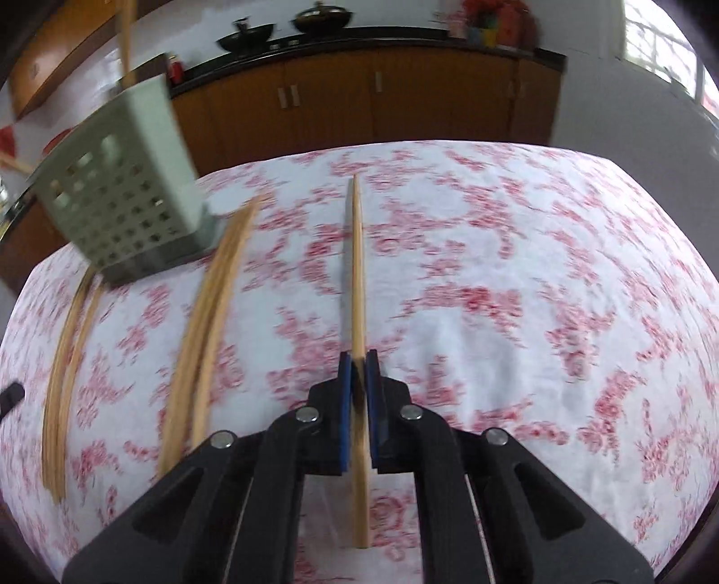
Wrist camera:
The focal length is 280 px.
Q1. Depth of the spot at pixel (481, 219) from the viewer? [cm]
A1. 19.3 cm.

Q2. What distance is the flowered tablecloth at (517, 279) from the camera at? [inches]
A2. 6.1 in.

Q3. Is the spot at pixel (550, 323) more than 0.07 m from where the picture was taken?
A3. Yes.

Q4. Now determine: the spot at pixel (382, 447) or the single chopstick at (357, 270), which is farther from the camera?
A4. The single chopstick at (357, 270).

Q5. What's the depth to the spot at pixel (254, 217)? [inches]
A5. 8.4 in.

